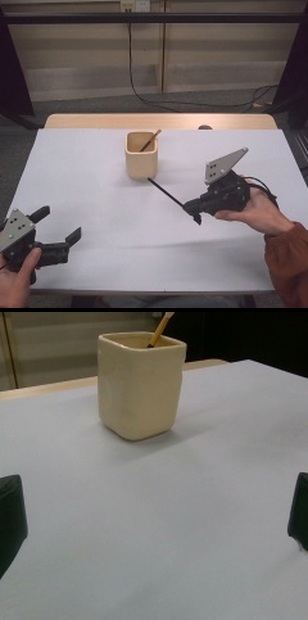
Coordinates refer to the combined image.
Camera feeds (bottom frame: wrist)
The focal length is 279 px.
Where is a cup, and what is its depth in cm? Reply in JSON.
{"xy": [140, 383], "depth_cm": 29.4}
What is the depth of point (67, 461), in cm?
30.5
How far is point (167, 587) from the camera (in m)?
0.191
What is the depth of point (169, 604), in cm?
18.1
